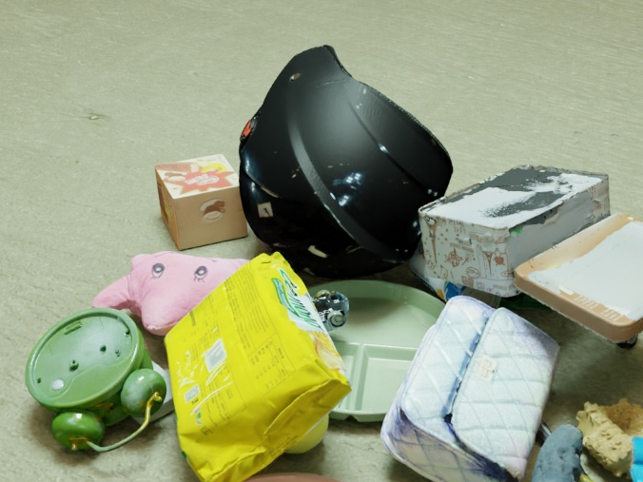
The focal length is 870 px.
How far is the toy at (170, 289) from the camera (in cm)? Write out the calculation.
Edge pixels: (92, 305), (247, 260)
True span ~ 17.7 cm
Span in pixels = sqrt((247 - 92)**2 + (305 - 260)**2) = 161 px
Distance = focal length * true span / span in pixels = 870 * 17.7 / 161 = 95.6 cm
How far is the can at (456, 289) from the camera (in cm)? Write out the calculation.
Edge pixels: (415, 250), (498, 307)
True span ~ 11.6 cm
Span in pixels = sqrt((498 - 415)**2 + (307 - 250)**2) = 101 px
Distance = focal length * true span / span in pixels = 870 * 11.6 / 101 = 99.9 cm
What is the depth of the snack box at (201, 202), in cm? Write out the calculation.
Edge pixels: (190, 158), (207, 245)
True span ~ 11.4 cm
Span in pixels = sqrt((207 - 190)**2 + (245 - 158)**2) = 89 px
Distance = focal length * true span / span in pixels = 870 * 11.4 / 89 = 111.4 cm
